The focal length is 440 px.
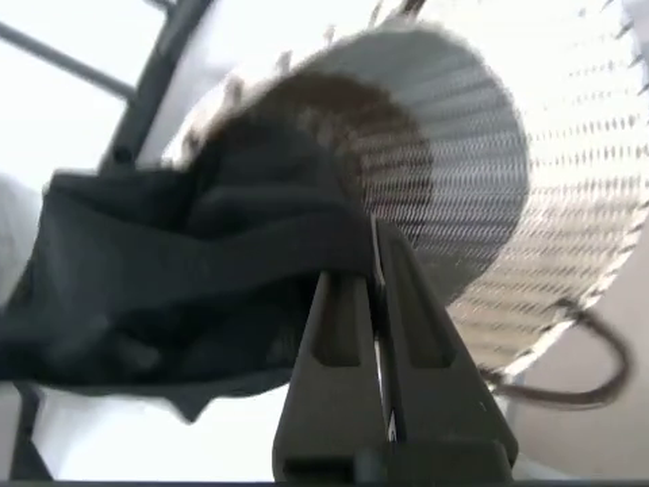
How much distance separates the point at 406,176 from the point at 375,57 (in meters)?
0.240

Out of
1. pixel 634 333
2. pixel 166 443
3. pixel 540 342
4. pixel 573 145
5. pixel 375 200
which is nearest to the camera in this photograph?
pixel 540 342

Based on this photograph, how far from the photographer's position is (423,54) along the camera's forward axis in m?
0.505

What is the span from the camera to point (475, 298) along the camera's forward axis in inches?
18.73

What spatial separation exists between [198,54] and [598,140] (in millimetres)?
548

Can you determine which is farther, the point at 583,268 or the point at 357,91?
the point at 357,91

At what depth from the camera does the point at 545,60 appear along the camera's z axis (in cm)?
46.6

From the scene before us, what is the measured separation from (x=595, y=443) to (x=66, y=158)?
1.077 meters

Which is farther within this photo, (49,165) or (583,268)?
(49,165)

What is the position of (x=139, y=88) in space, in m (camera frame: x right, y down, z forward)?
(-0.250, -0.209, 0.595)

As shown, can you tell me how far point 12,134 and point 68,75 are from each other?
10.1 cm

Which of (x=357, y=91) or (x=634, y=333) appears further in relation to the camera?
(x=634, y=333)

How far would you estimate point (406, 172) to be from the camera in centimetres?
71.3

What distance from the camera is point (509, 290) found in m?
0.462

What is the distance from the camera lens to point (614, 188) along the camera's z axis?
1.653 ft

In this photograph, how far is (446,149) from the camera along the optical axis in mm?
659

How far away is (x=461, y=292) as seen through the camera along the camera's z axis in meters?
0.505

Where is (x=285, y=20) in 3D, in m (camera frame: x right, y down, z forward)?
(-0.063, -0.364, 0.718)

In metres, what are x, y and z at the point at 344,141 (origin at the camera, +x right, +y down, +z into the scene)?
(0.032, -0.168, 0.727)

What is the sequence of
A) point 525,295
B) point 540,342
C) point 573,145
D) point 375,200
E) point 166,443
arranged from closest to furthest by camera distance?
point 540,342 → point 525,295 → point 573,145 → point 166,443 → point 375,200

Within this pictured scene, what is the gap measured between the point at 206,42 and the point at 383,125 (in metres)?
0.290

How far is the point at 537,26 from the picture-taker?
421mm

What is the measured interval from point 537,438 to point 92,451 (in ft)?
2.904
